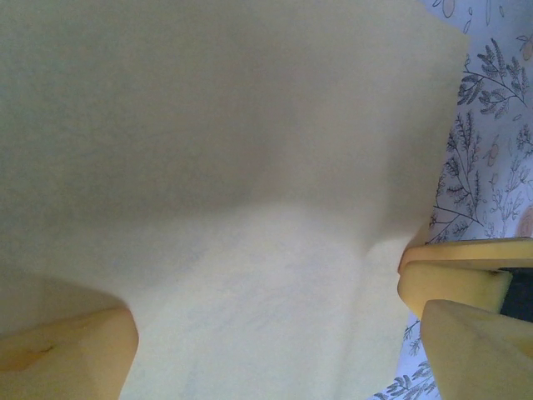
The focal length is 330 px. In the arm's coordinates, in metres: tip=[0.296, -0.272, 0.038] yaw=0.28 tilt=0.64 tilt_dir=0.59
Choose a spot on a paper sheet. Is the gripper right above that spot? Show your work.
Paper sheet: pixel (221, 166)
Where the gripper would land: (237, 286)
Gap right in the picture ~ -0.003 m
Gap up in the picture ~ 0.043 m
Picture right, in the arm's axes = (cos(yaw), sin(yaw)) = (cos(0.28), sin(0.28)) = (0.961, 0.276)
Picture up, in the arm's axes = (-sin(yaw), cos(yaw)) = (-0.276, 0.961)
Move = gap right * picture right + gap up * picture up = -0.003 * (0.961, 0.276) + 0.043 * (-0.276, 0.961) = (-0.015, 0.040) m
New position = tip + move = (0.296, -0.272) + (-0.015, 0.040) = (0.281, -0.232) m
Length of the move = sqrt((-0.015)**2 + 0.040**2) = 0.043 m
Lined up (within 0.02 m)? 0.043 >= 0.02, so no
